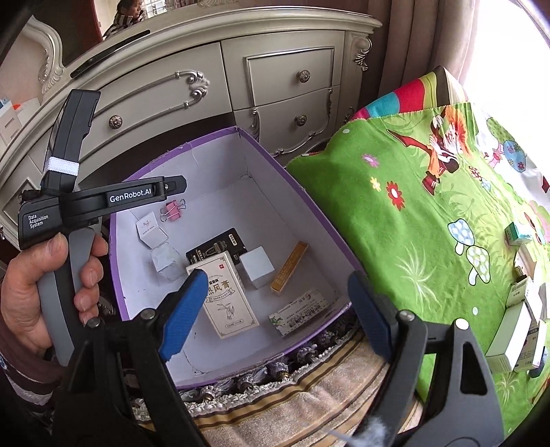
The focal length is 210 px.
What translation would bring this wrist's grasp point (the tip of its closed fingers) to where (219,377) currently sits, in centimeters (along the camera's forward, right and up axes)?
(0.4, -5.1, -10.1)

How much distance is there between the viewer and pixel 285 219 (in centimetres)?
33.8

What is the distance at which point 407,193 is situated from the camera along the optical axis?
0.227 metres

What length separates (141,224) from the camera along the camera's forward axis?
1.017ft

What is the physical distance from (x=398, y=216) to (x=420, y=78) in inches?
10.56

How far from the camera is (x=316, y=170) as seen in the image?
0.245m

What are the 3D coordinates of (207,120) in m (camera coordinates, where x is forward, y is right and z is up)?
(0.375, -0.141, 0.185)

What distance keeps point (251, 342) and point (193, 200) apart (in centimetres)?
27.3

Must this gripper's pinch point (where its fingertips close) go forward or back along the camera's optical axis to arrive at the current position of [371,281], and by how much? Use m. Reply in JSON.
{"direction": "forward", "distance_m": 0.042}

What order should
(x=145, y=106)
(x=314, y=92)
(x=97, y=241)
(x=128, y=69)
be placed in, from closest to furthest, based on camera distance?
1. (x=97, y=241)
2. (x=128, y=69)
3. (x=145, y=106)
4. (x=314, y=92)

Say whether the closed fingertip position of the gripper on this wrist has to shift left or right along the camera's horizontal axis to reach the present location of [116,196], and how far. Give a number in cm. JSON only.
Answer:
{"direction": "left", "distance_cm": 10.9}

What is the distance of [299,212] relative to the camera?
268mm

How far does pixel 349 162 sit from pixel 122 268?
31.0cm

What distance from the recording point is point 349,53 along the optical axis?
1.208 feet

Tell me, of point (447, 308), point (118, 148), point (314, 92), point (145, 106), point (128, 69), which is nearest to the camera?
point (447, 308)

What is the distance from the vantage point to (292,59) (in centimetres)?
32.5

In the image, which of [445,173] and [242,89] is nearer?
[445,173]

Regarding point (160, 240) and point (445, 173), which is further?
point (160, 240)

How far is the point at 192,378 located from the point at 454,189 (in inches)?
18.12

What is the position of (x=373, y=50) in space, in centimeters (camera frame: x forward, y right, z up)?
(36.0, 23.1, 39.4)

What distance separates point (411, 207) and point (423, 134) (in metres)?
0.176

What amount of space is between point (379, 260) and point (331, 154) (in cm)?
13.5

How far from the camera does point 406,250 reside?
18.7cm

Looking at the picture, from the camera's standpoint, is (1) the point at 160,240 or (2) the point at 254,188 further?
(2) the point at 254,188

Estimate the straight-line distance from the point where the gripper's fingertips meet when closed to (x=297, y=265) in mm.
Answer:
174

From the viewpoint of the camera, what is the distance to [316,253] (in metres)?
0.275

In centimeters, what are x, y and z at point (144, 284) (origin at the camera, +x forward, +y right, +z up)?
(25.4, -19.7, -10.5)
